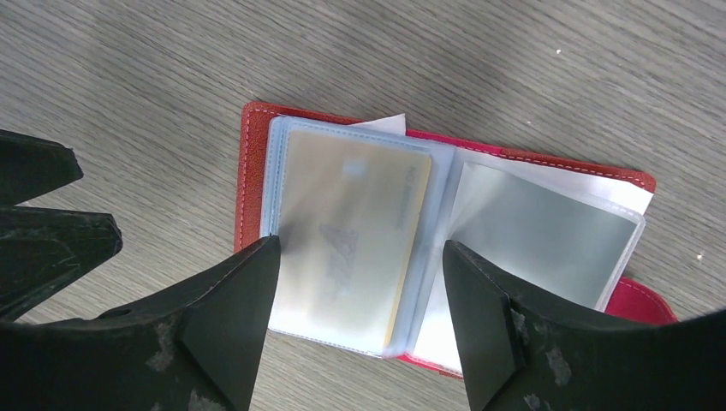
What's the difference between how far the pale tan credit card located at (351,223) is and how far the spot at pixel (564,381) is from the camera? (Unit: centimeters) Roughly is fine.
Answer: Approximately 9 cm.
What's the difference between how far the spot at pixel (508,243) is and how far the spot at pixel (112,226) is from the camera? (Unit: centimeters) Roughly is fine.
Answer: Approximately 3 cm.
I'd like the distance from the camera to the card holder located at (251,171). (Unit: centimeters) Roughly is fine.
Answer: Approximately 16 cm.
